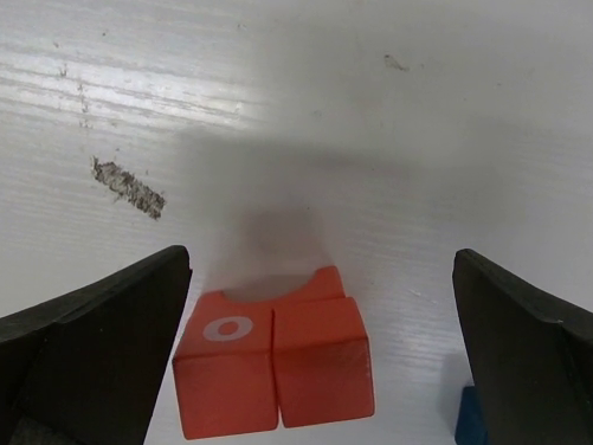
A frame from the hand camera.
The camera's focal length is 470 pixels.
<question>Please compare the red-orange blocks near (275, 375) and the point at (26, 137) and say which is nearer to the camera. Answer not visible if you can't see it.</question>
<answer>red-orange blocks near (275, 375)</answer>
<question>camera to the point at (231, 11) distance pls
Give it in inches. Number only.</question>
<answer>6.7</answer>
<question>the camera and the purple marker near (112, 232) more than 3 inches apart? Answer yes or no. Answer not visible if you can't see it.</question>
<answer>not visible</answer>
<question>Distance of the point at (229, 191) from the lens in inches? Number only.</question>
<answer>7.4</answer>
